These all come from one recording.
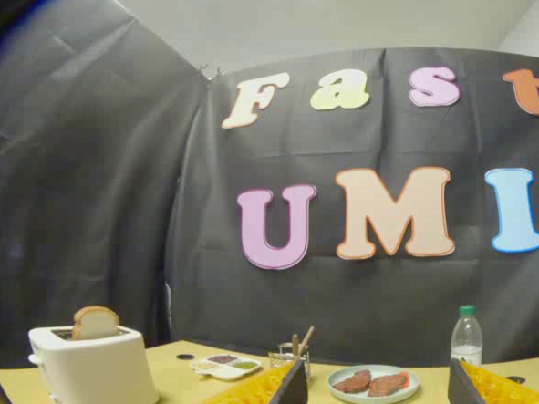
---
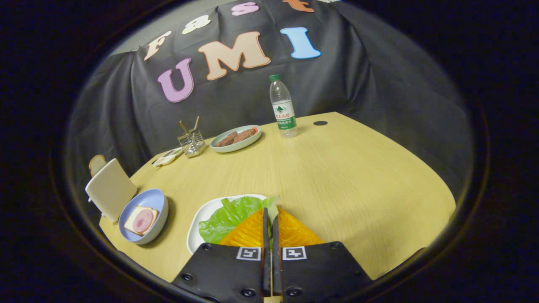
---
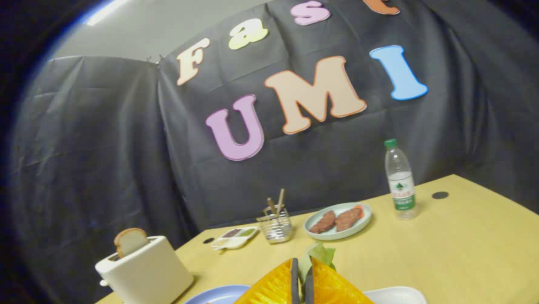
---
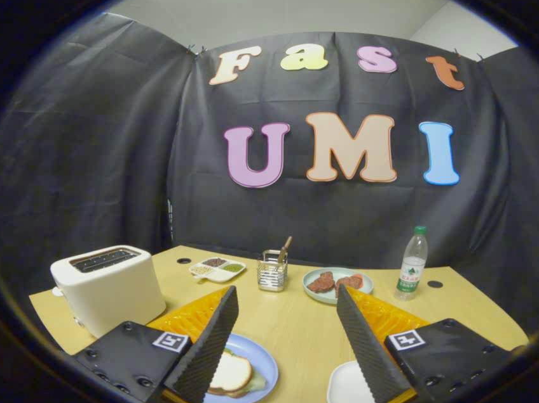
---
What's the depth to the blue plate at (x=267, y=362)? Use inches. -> 9.6 in
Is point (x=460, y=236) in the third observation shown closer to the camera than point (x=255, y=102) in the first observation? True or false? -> true
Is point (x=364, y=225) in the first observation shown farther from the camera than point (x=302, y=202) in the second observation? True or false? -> true
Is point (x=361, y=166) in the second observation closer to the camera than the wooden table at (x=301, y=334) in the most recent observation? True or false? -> true
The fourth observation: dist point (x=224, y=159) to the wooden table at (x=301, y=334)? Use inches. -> 36.3 in
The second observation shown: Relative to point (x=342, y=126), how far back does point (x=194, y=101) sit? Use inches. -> 10.9 in
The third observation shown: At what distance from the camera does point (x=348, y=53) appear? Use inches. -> 31.2 in
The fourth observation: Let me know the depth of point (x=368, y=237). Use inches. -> 31.4 in
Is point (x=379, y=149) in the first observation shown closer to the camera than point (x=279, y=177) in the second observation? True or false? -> false
